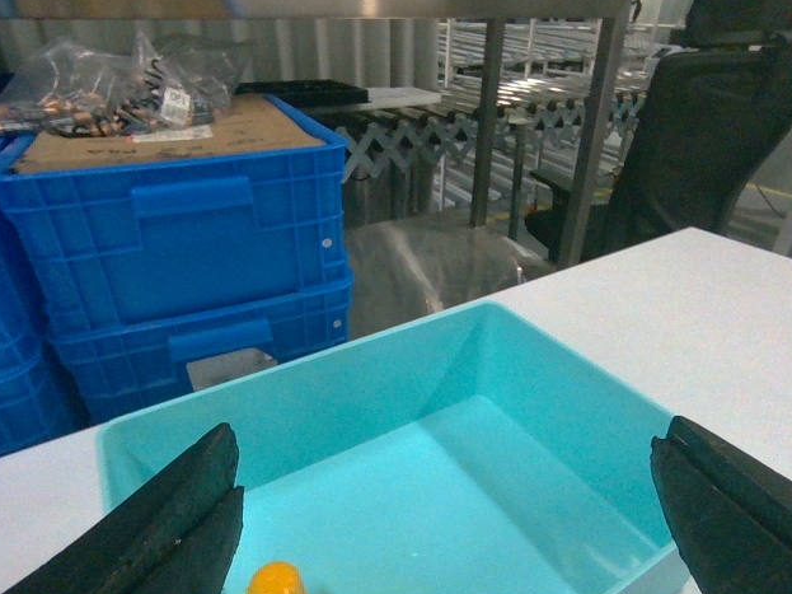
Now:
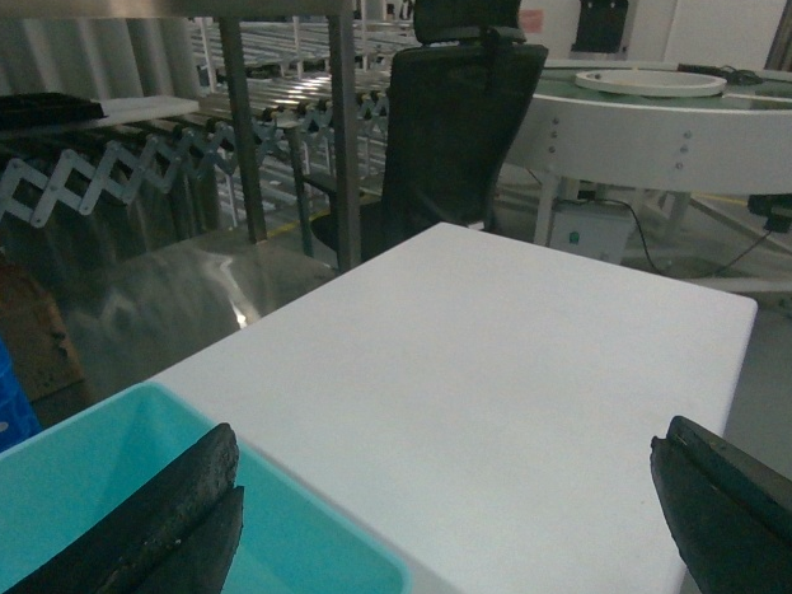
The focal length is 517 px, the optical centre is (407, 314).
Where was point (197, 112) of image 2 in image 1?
[439, 104]
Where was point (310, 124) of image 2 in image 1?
[538, 122]
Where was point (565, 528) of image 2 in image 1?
out of view
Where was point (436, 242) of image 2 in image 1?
[691, 244]
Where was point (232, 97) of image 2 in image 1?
[484, 91]
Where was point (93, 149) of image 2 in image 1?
[356, 128]
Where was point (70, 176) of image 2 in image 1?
hidden
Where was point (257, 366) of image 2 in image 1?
[532, 322]
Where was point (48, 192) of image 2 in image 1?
hidden
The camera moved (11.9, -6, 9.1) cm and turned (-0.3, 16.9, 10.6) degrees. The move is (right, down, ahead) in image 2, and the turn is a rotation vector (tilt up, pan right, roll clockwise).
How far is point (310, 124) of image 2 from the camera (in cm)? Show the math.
Match in image 1: (538, 122)
Lens distortion: small
Corrected for the turn = (538, 122) rotated by (0.3, -16.9, -10.6) degrees = (347, 116)
Shift in x = 347 - 310 = 37 px
Pixels from centre = 347 - 407 = -60 px
Depth = (focal length * move right - pixels from centre * move ahead) / shift = (517 * 11.9 - (-60) * 9.1) / 37 = (6152.3 - (-546)) / 37 = 6698.3 / 37 = 181.0 cm
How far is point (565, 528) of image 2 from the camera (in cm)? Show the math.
Match in image 1: out of view, so can't triangulate
Depth ~ 37.0 cm
